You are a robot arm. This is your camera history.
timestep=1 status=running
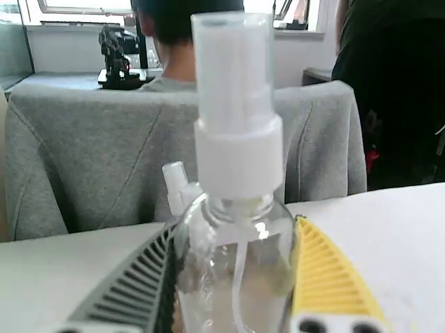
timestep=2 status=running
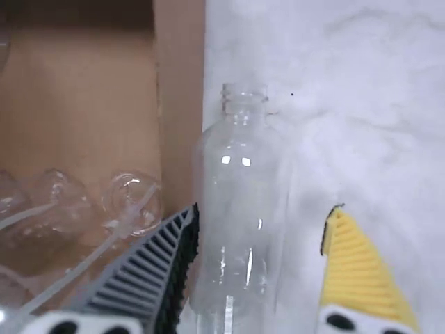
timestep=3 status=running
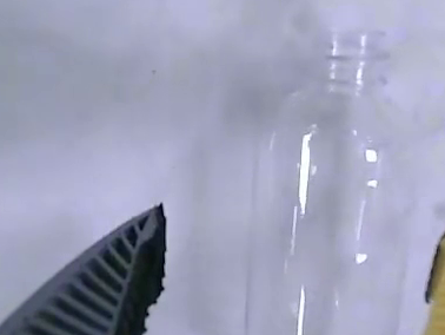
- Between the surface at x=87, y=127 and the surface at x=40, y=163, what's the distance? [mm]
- Around 18 mm.
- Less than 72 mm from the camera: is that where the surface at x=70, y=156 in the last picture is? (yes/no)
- No.
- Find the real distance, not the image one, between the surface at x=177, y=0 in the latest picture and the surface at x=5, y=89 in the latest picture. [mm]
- Around 57 mm.
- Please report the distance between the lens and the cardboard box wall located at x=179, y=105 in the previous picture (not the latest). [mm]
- Around 123 mm.
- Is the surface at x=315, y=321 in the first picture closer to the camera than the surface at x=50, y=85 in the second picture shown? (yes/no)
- Yes.
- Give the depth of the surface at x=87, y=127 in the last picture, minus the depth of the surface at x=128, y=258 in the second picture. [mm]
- 62 mm.
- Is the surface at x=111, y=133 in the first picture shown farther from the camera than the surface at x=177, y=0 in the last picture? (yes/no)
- Yes.
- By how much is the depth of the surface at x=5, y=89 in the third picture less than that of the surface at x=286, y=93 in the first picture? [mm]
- 265 mm.
